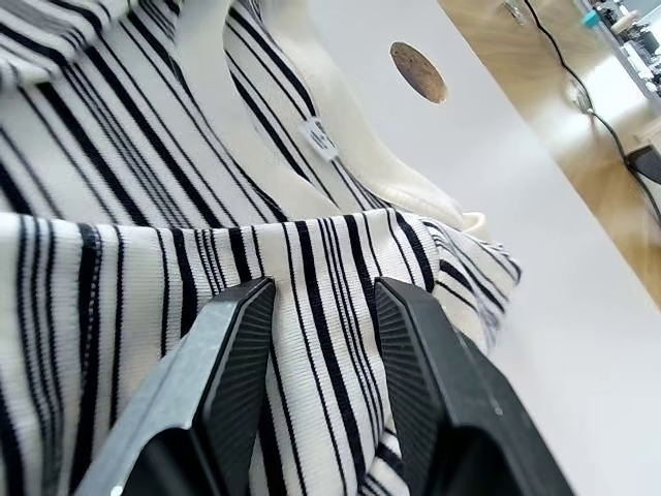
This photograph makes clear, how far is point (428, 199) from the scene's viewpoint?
0.148m

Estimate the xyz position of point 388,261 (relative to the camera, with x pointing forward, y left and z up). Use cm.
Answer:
(12.4, -2.4, 0.2)

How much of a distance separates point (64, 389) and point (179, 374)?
3.0cm

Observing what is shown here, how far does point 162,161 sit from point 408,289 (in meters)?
0.090

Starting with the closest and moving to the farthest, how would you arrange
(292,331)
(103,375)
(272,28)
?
1. (103,375)
2. (292,331)
3. (272,28)

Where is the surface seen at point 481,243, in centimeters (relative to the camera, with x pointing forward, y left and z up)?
(14.8, -7.2, 1.1)

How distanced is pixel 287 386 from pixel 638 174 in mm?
582

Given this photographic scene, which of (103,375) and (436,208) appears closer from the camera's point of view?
(103,375)

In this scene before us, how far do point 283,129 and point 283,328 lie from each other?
8.5cm

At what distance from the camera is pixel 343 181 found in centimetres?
13.8

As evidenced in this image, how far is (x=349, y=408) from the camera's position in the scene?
101 millimetres

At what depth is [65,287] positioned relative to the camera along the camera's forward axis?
0.230 feet

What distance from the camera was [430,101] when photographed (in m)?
0.197

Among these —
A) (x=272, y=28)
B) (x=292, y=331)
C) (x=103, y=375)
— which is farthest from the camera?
(x=272, y=28)

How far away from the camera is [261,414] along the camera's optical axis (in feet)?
0.302

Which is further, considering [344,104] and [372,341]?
[344,104]

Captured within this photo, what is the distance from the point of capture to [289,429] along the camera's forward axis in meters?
0.094

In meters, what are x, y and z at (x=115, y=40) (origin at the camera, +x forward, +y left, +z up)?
(0.108, 0.074, 0.079)

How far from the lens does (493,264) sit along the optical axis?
146 mm

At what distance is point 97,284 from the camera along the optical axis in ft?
0.242

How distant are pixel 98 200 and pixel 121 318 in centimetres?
3.7

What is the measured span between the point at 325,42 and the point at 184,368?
172 mm

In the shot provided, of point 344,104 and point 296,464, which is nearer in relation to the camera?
point 296,464
